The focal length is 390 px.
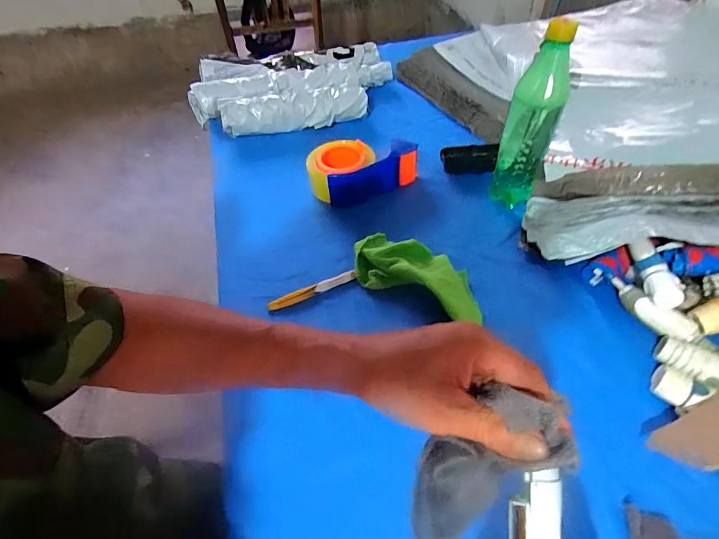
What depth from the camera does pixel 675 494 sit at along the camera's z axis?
1.105ft

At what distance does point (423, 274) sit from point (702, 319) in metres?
0.29

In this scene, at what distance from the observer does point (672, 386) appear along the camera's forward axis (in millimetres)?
386

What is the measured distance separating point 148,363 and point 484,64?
81.7 centimetres

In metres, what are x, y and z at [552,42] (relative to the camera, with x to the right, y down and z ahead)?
(0.206, -0.242, 0.419)

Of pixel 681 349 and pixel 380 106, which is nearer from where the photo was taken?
pixel 681 349

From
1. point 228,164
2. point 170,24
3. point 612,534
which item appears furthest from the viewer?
point 170,24

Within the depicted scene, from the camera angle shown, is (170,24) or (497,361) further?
(170,24)

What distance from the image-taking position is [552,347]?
0.45 meters

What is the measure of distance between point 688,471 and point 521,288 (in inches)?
9.13

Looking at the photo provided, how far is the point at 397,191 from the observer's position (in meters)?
0.60

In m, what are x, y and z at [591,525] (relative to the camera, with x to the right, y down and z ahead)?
(0.197, 0.218, 0.335)

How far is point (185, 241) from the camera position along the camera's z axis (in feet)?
5.25

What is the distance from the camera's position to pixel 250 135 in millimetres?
704

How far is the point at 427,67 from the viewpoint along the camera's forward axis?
831mm

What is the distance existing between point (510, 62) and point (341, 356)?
737 millimetres

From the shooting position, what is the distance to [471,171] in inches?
24.52

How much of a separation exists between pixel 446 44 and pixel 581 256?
2.053 feet

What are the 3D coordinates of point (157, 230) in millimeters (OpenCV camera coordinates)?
(-831, -159, 1615)

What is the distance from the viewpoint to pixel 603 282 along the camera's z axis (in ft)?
1.53

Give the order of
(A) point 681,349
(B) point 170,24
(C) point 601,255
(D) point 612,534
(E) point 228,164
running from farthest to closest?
1. (B) point 170,24
2. (E) point 228,164
3. (C) point 601,255
4. (A) point 681,349
5. (D) point 612,534

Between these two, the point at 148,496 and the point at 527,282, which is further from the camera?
the point at 527,282

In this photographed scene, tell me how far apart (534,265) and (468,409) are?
1.074 ft
